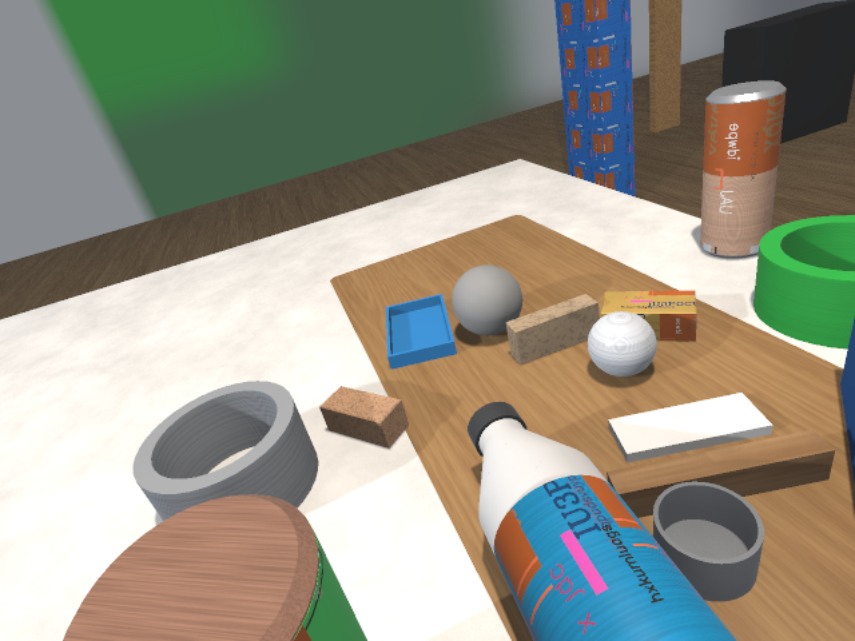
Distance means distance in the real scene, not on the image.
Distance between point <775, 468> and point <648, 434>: 2.4 inches
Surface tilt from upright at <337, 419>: 0 degrees
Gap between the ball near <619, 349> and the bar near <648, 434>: 1.2 inches
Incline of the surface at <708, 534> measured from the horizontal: 0 degrees
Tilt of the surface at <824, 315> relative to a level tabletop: 90 degrees
